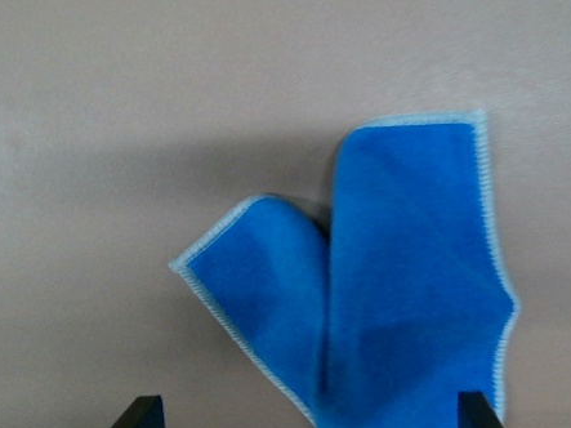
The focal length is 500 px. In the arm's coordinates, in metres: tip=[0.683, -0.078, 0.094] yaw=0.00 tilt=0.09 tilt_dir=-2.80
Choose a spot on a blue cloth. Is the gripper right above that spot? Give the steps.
Blue cloth: pixel (373, 325)
Going straight down, the gripper lands at: (337, 313)
Error right in the image ≈ 0.018 m
Error up in the image ≈ -0.005 m
Image right, in the arm's axes = (cos(yaw), sin(yaw)) = (cos(0.00), sin(0.00)) = (1.000, 0.000)
Image up, in the arm's axes = (-sin(yaw), cos(yaw)) = (0.000, 1.000)
Move = error right × image right + error up × image up = 0.018 × (1.000, 0.000) + (-0.005) × (0.000, 1.000) = (0.018, -0.005) m
New position = tip + move = (0.683, -0.078) + (0.018, -0.005) = (0.701, -0.083) m
Length of the move = √(0.018² + (-0.005)²) = 0.019 m
Lined up (within 0.02 m)? 0.019 < 0.02, so yes
